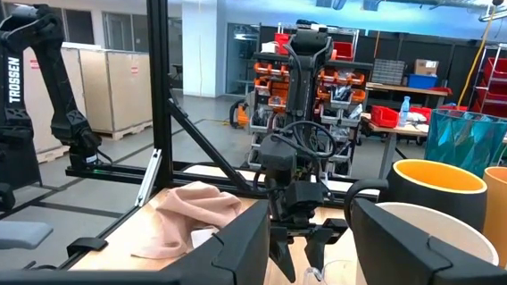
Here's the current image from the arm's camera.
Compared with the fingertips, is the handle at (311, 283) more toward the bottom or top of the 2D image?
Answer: Bottom.
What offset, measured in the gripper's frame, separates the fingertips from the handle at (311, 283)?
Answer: 35 millimeters right; 289 millimeters down; 267 millimeters forward.
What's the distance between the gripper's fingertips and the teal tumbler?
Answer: 316 millimeters.
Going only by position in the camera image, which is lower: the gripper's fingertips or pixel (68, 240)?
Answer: Pixel (68, 240).
